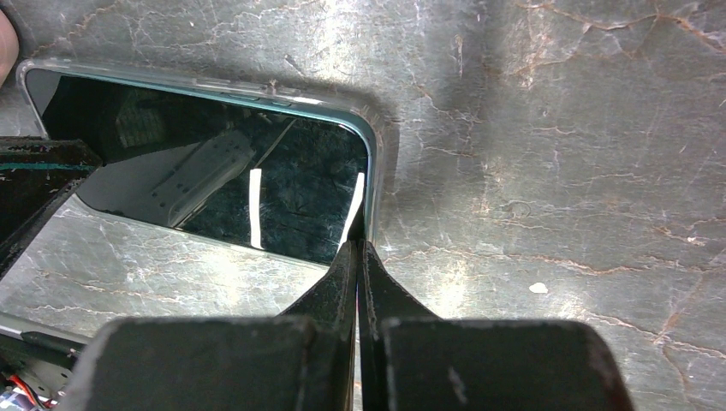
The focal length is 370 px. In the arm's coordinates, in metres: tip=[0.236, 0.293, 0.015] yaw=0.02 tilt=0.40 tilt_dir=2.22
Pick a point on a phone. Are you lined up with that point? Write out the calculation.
Phone: pixel (241, 160)
Where the gripper would land: (364, 230)
Gap right in the picture ≈ -0.051 m
Gap up in the picture ≈ 0.030 m
Picture right, in the arm's axes = (cos(yaw), sin(yaw)) = (cos(0.02), sin(0.02)) = (1.000, 0.020)
Picture up, in the arm's axes = (-sin(yaw), cos(yaw)) = (-0.020, 1.000)
Move = gap right × picture right + gap up × picture up = -0.051 × (1.000, 0.020) + 0.030 × (-0.020, 1.000) = (-0.052, 0.029) m
New position = tip + move = (0.236, 0.293) + (-0.052, 0.029) = (0.184, 0.322) m
Distance to move = √((-0.052)² + 0.029²) = 0.060 m
Lined up (within 0.02 m)? 0.060 ≥ 0.02, so no
